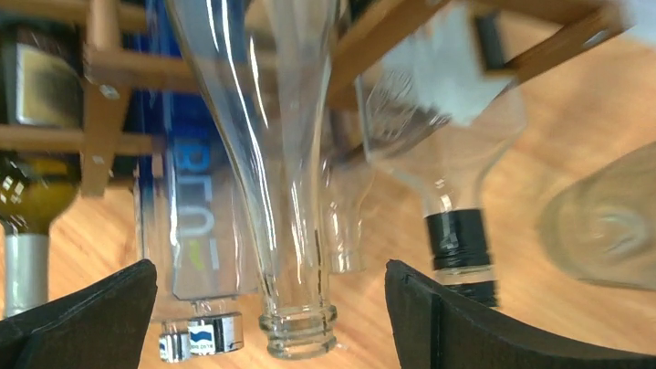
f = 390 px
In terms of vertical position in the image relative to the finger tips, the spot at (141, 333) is further down.
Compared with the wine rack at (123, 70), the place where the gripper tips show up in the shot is lower.
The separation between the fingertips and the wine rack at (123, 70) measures 11.9 centimetres.
